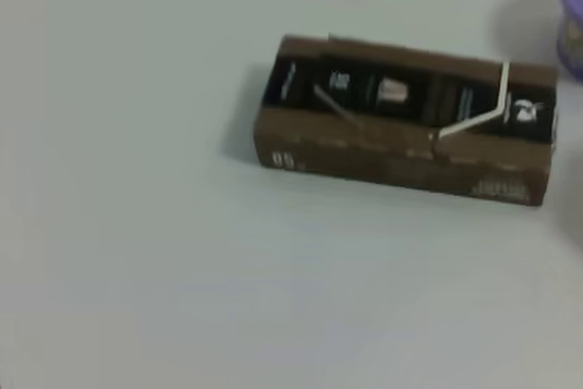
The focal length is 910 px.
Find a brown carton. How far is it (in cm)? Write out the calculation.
Pixel: (405, 134)
Edge pixels: (264, 95), (554, 138)
Size in pixels = sqrt((554 - 264)^2 + (138 - 95)^2) = 293 px
Physical size: about 15.5 cm
Depth = focal length * physical size / size in pixels = 910 * 15.5 / 293 = 48.1 cm
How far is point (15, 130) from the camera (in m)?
0.536
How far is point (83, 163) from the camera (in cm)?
51.7
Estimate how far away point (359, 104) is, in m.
0.486
